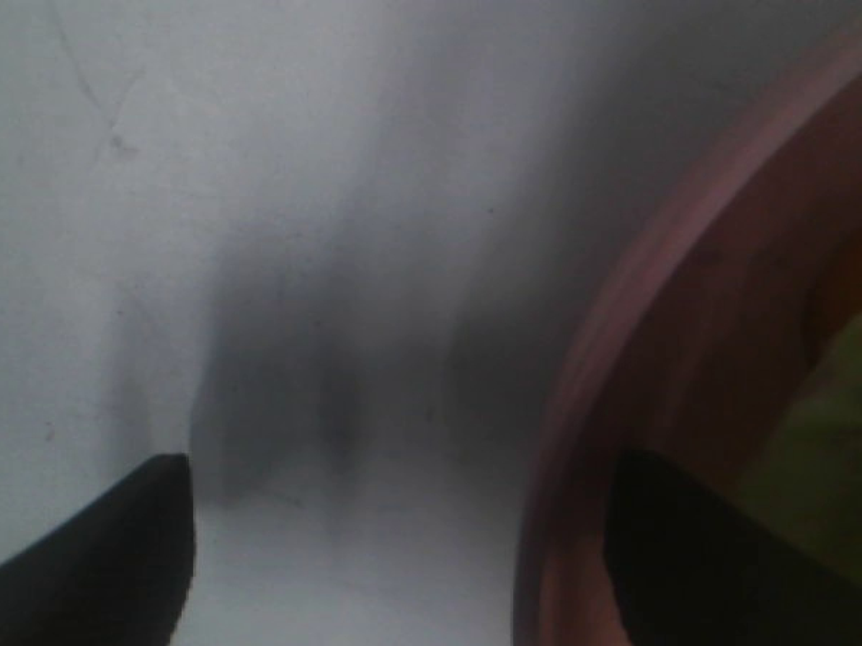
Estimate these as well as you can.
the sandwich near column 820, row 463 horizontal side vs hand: right
